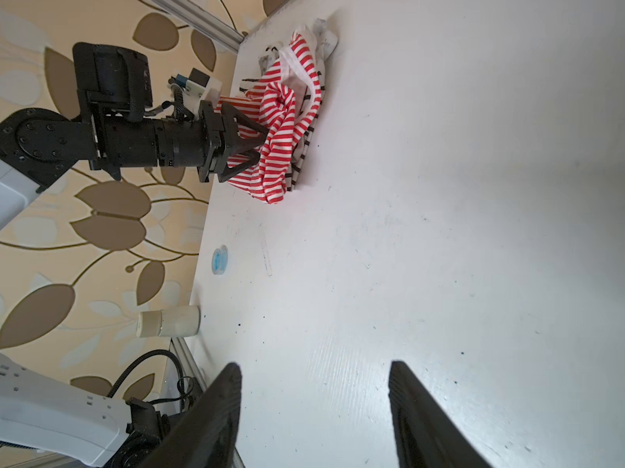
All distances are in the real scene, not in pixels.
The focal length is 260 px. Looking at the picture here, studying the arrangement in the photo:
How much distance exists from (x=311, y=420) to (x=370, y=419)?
0.087 m

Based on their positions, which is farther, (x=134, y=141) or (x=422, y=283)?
(x=134, y=141)

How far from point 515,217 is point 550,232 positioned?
0.066 ft

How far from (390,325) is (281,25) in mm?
521

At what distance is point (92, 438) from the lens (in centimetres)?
36.7

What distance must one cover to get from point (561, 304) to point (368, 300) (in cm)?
14.0

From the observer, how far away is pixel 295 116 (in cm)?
36.3

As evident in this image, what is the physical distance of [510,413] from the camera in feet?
0.548

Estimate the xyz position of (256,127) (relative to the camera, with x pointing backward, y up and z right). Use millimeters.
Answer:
(-387, 149, -82)

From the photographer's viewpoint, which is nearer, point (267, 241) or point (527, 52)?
point (527, 52)

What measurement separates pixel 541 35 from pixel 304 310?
1.035ft

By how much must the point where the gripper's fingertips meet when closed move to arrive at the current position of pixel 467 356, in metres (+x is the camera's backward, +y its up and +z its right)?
(-0.094, -0.034, 0.111)

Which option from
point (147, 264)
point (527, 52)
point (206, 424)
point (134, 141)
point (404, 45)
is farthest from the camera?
point (147, 264)

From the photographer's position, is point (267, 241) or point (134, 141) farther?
point (267, 241)

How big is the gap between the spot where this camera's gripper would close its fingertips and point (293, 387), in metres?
0.268

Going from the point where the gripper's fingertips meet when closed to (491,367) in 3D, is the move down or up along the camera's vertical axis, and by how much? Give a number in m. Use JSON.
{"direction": "down", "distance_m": 0.036}

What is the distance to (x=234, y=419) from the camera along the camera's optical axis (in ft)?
0.298

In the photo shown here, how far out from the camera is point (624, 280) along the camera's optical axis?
138 mm

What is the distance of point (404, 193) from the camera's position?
0.243 metres

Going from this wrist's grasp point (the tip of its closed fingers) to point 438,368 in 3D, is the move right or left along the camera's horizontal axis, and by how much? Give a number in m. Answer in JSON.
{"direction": "right", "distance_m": 0.097}

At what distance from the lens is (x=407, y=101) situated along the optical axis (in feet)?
0.831

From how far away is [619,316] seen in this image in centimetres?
13.8

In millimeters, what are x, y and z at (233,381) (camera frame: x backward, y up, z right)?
(-90, -47, -27)

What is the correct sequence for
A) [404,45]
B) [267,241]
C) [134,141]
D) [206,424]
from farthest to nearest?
[267,241] > [134,141] > [404,45] > [206,424]

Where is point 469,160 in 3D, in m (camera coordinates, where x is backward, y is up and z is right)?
(-0.203, 0.054, 0.123)

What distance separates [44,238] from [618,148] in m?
0.834

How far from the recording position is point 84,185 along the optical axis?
570 mm
